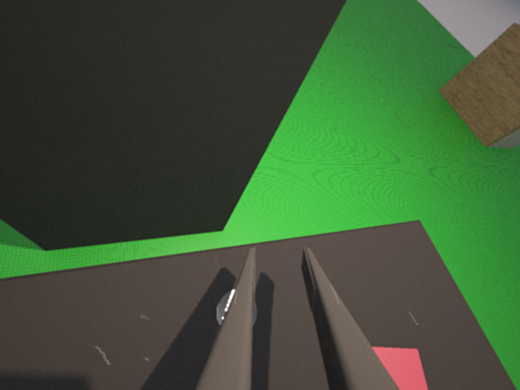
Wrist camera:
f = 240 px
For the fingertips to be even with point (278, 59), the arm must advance 11 inches.
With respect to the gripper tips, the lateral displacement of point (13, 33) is 10 inches left.
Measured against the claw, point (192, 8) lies left.
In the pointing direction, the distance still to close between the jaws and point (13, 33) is 8 inches.
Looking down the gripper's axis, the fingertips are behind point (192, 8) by 9 inches.
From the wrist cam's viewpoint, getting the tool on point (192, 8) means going up.
